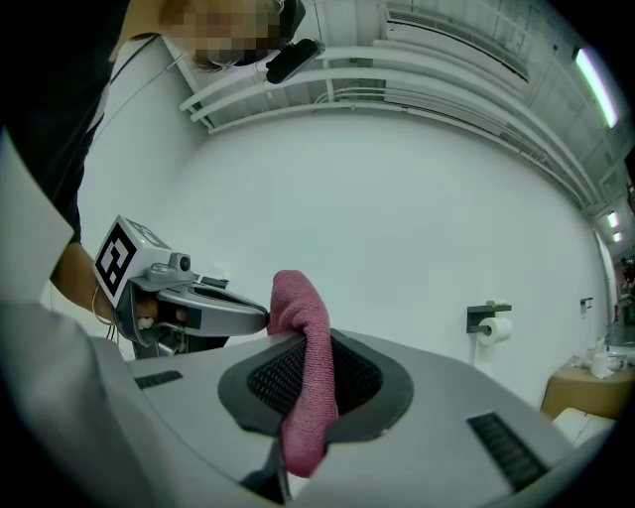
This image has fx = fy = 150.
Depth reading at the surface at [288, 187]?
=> Approx. 70.9 centimetres.
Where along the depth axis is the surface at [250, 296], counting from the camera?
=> Approx. 53.9 centimetres.
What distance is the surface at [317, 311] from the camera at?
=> Approx. 10.2 centimetres.
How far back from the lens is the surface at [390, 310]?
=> Approx. 45.7 centimetres.
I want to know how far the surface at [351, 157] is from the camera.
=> Approx. 73.2 centimetres.
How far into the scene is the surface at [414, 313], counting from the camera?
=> Approx. 43.9 centimetres.
